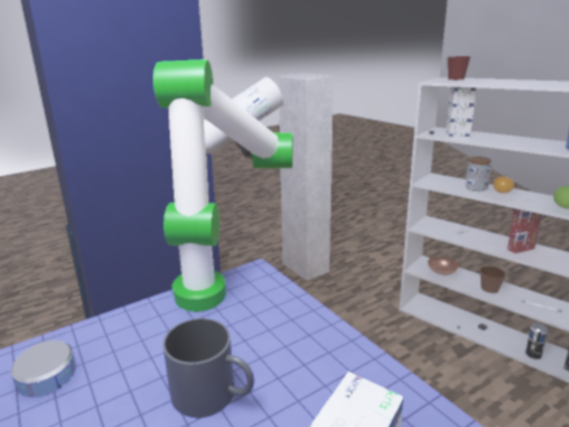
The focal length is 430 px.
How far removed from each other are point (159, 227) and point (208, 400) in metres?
1.153

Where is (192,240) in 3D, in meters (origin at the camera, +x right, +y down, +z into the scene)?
(-0.159, 0.046, 0.719)

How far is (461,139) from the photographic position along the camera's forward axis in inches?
64.26

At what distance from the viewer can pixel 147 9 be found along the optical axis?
1336 mm

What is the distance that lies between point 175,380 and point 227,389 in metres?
0.072

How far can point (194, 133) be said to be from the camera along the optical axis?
0.680 meters

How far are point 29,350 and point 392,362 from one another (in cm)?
54.4

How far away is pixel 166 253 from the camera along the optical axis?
1680mm

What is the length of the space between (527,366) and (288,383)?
1476mm

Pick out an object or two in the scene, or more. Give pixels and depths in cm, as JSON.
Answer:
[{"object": "can", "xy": [43, 369], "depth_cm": 58.7}, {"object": "mug", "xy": [206, 378], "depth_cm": 54.2}]

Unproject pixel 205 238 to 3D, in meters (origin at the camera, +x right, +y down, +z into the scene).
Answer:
(-0.136, 0.043, 0.716)

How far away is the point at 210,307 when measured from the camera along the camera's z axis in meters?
0.767

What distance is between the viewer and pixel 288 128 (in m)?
2.047

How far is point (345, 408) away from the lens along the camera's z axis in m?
0.502

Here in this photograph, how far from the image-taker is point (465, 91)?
160.7cm
